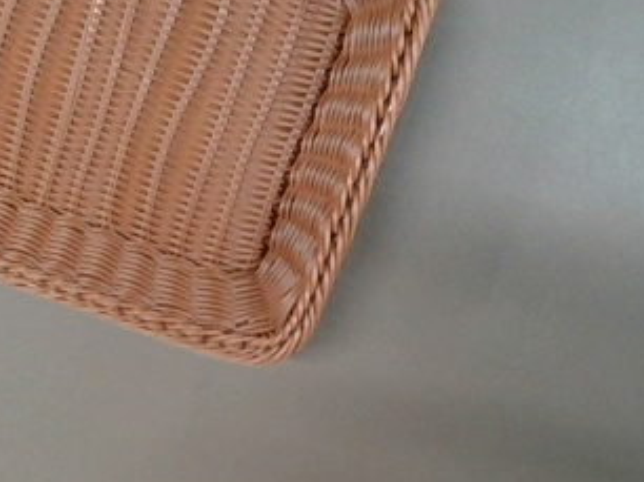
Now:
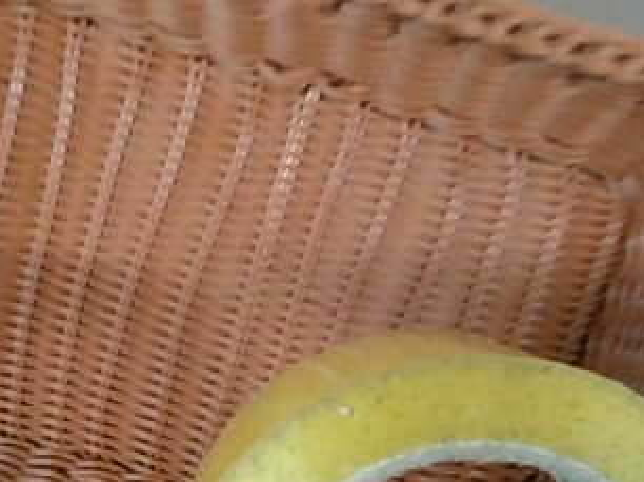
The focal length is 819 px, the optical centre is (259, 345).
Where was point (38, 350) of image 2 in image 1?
out of view
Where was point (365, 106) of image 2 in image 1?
out of view
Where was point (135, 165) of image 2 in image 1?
out of view
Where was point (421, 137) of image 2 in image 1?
out of view
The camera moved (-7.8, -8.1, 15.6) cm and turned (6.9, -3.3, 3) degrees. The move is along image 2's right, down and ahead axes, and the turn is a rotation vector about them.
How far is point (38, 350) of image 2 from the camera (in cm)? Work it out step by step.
Same point in image 1: out of view, so can't triangulate
Estimated depth: about 34.1 cm
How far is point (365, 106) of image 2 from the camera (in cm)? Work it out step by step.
Same point in image 1: out of view, so can't triangulate
Estimated depth: about 32.2 cm
